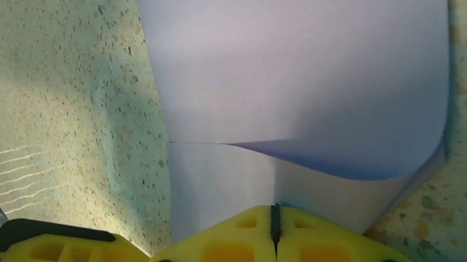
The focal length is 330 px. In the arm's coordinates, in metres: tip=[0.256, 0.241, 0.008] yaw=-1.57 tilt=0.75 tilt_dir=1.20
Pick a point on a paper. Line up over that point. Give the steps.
Paper: pixel (293, 9)
Spot straight below the gripper: (284, 220)
Gap right in the picture ≈ 0.005 m
Gap up in the picture ≈ 0.058 m
Picture right, in the arm's axes = (cos(yaw), sin(yaw)) = (cos(-1.57), sin(-1.57)) = (0.001, -1.000)
Picture up, in the arm's axes = (-sin(yaw), cos(yaw)) = (1.000, 0.001)
Move = gap right × picture right + gap up × picture up = 0.005 × (0.001, -1.000) + 0.058 × (1.000, 0.001) = (0.058, -0.005) m
Target = tip + move = (0.256, 0.241) + (0.058, -0.005) = (0.314, 0.236) m
Length of the move = √(0.058² + (-0.005)²) = 0.058 m
Lined up before the move (within 0.02 m)? 0.058 ≥ 0.02, so no
